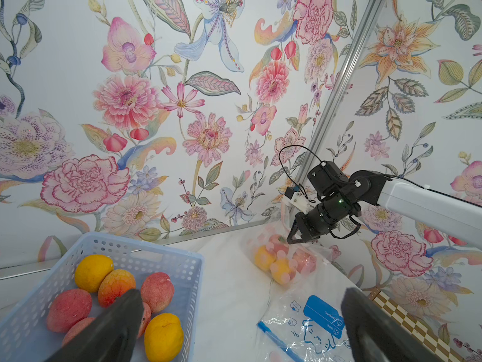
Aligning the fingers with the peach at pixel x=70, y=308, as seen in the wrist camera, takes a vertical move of 22.8 centimeters down.
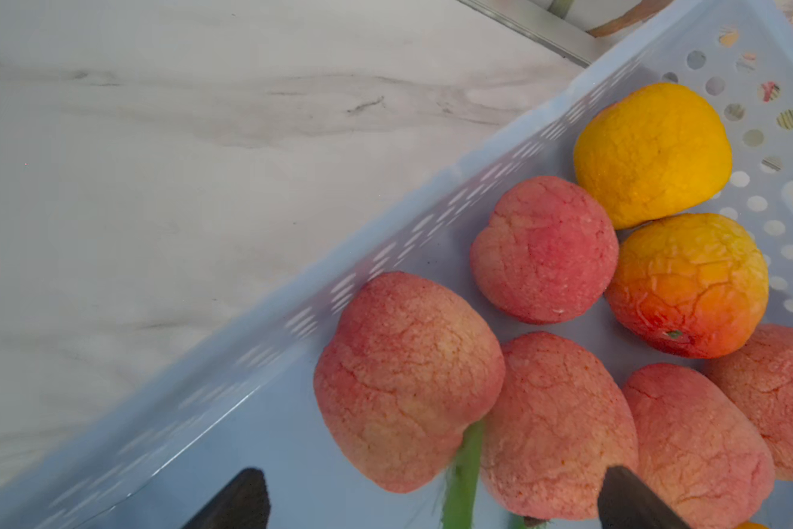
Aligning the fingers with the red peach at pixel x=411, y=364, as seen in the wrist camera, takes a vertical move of 1.0 centimeters up.
